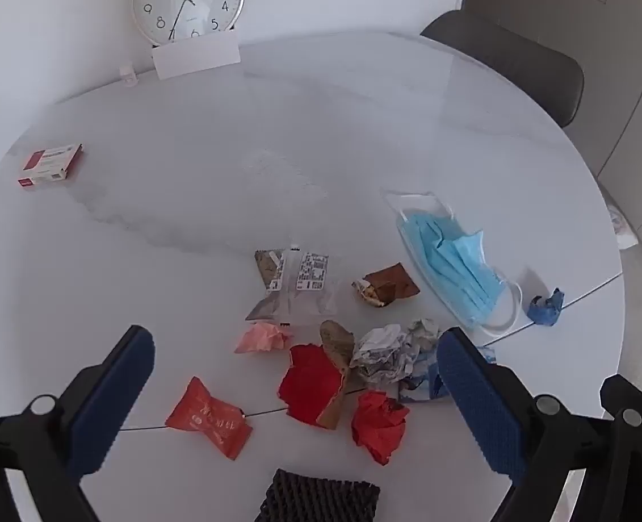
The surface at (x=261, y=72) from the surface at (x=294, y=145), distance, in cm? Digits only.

26.0

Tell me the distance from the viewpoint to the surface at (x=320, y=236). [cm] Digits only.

42.1

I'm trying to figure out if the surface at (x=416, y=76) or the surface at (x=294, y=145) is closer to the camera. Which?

surface at (x=294, y=145)

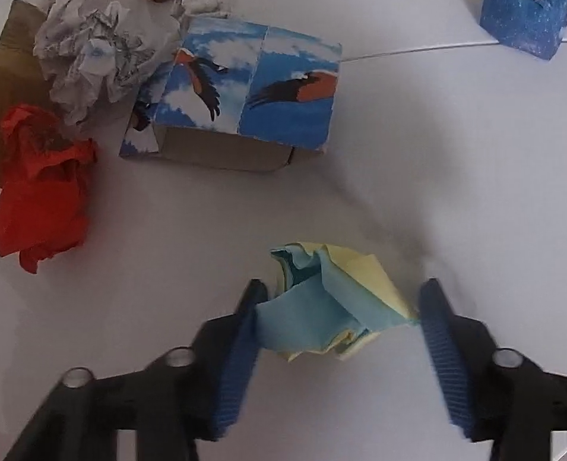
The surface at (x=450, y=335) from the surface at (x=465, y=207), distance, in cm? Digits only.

6.2

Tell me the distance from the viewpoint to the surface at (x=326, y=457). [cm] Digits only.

11.7

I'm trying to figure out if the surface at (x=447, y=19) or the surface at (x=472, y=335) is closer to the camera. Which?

surface at (x=472, y=335)

